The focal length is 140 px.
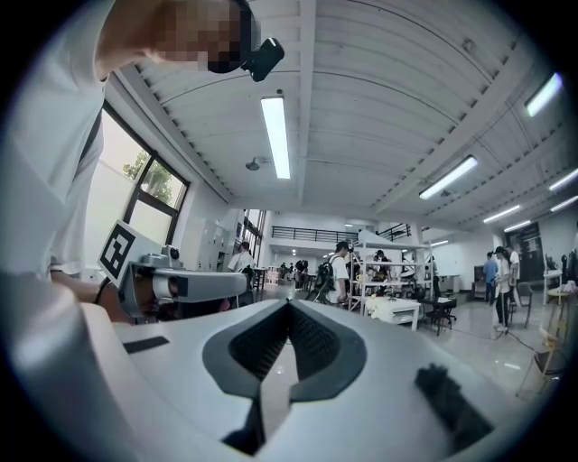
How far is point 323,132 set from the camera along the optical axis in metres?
1.510

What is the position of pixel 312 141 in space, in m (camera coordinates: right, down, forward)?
(0.304, -1.246, 1.672)

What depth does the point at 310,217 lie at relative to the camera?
16.380 ft

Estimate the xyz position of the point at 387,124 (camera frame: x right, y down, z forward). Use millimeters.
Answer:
(1178, -1305, 1189)

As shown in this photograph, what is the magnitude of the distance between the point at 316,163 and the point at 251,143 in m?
1.075

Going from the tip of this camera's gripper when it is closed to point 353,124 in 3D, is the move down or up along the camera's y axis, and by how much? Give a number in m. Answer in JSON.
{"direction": "up", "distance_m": 1.359}

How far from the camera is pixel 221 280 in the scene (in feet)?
0.443

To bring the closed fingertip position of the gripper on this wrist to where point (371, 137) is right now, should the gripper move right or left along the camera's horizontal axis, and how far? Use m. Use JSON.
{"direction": "right", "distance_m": 1.075}

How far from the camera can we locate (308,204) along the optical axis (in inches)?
130.65

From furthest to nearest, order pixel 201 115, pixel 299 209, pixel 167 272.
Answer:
pixel 299 209, pixel 201 115, pixel 167 272

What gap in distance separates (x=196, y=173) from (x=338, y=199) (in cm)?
311.1

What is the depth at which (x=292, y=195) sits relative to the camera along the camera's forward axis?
321.4 cm

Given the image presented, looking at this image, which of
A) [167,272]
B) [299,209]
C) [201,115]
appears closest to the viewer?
[167,272]

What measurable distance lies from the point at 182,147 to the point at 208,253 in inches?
70.63

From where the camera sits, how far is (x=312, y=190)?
2926 millimetres

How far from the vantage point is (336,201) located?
3.250 metres

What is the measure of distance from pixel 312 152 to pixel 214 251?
2386 mm

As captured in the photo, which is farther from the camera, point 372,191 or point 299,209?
point 299,209

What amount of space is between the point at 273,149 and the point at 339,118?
0.875 m

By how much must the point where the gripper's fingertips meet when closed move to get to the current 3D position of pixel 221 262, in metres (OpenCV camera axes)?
(-1.448, 0.598, 2.548)

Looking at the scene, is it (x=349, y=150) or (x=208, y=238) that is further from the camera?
(x=208, y=238)

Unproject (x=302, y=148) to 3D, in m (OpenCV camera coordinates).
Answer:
(0.144, -1.069, 1.595)

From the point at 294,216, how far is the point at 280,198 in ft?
5.738

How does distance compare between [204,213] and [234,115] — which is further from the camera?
[204,213]

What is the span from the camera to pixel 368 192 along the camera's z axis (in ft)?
8.805

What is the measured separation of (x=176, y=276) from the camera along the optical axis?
112 mm

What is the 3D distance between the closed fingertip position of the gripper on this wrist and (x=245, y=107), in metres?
1.943
